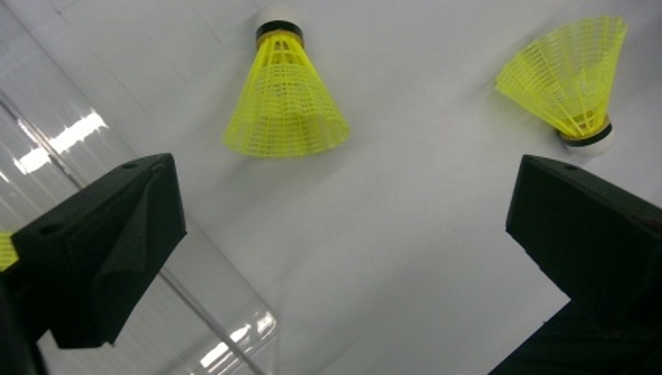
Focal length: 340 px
In camera coordinates, the surface at [476, 264] has a depth of 23.1 cm.
The distance separating the surface at [476, 264] and the surface at [263, 138] is roughly 16.5 cm.
From the lens, the surface at [331, 147] is about 20.9 cm away.
As the crow flies, the surface at [186, 135] to the surface at [331, 147] is 8.6 cm.
